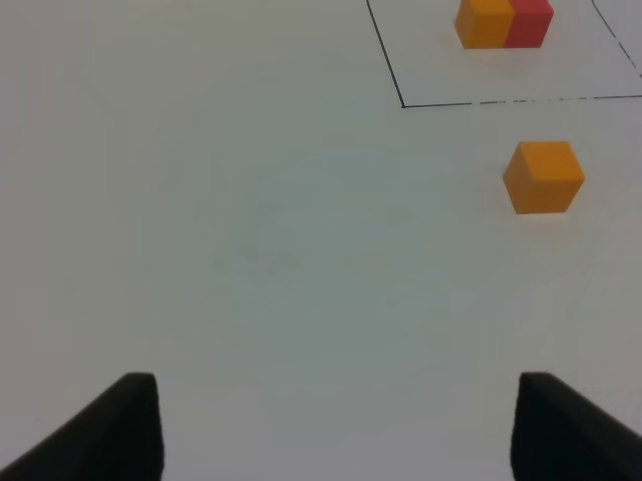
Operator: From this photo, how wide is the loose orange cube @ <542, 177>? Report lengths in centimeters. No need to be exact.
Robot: About 6cm.
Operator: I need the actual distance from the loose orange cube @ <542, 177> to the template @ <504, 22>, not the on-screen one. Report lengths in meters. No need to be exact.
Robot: Estimated: 0.21m.
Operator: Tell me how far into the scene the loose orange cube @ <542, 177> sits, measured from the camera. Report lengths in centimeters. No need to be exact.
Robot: The loose orange cube @ <542, 177> sits about 46cm away.
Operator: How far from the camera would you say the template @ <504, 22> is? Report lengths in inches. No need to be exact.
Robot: The template @ <504, 22> sits about 23in away.
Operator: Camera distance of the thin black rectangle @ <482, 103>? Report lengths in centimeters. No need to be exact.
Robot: The thin black rectangle @ <482, 103> sits about 56cm away.
